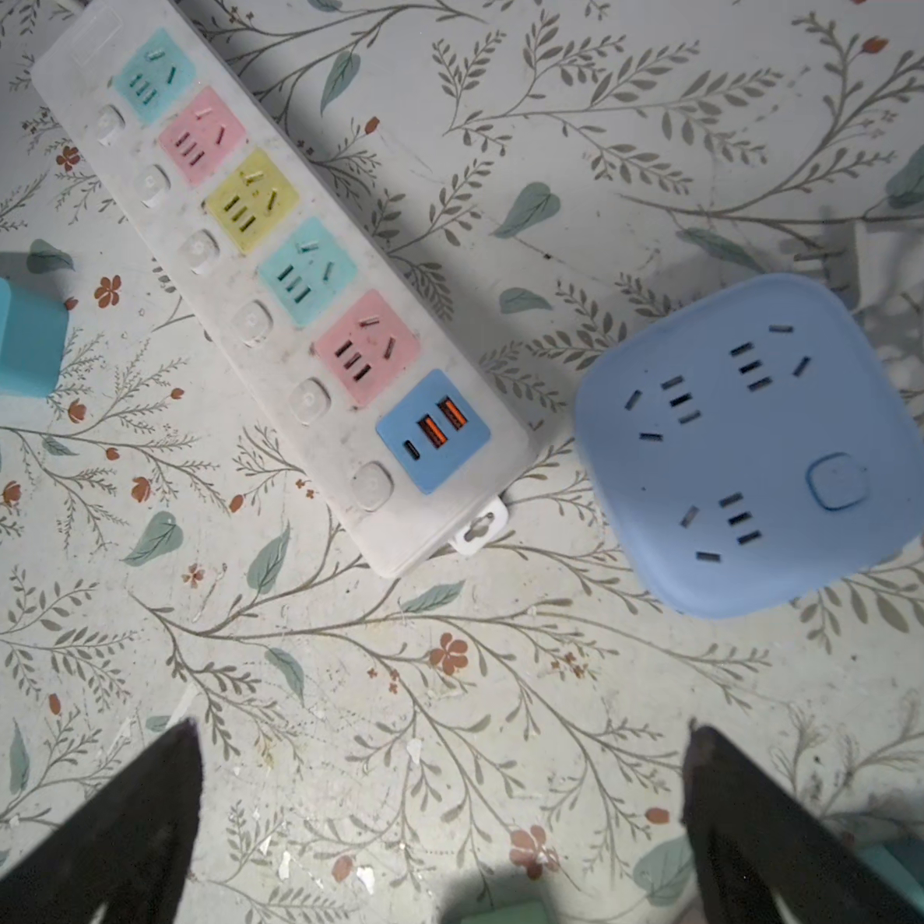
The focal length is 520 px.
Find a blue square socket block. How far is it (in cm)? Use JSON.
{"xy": [431, 430], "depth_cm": 20.2}
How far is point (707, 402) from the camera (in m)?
0.180
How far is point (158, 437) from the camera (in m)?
0.259
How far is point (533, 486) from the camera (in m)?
0.219
